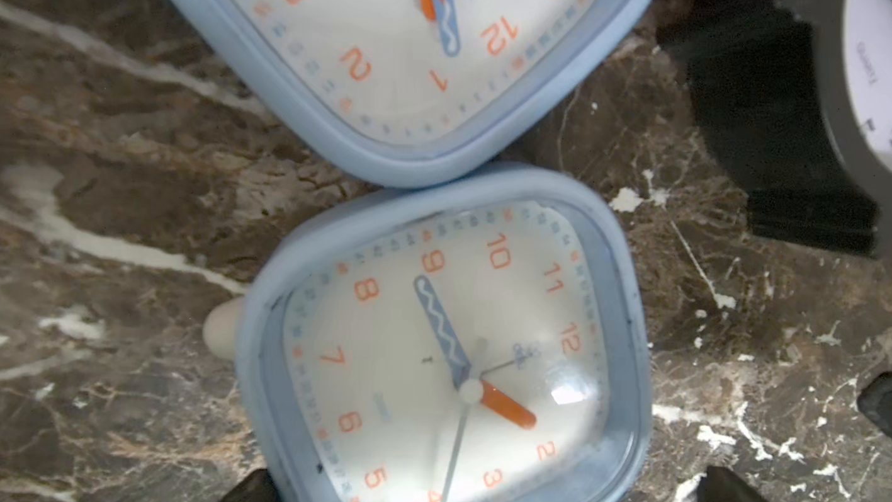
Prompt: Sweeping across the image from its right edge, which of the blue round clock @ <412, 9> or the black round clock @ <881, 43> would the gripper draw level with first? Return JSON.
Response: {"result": "the black round clock"}

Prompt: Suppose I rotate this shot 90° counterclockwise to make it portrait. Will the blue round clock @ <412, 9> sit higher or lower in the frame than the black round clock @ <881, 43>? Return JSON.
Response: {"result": "lower"}

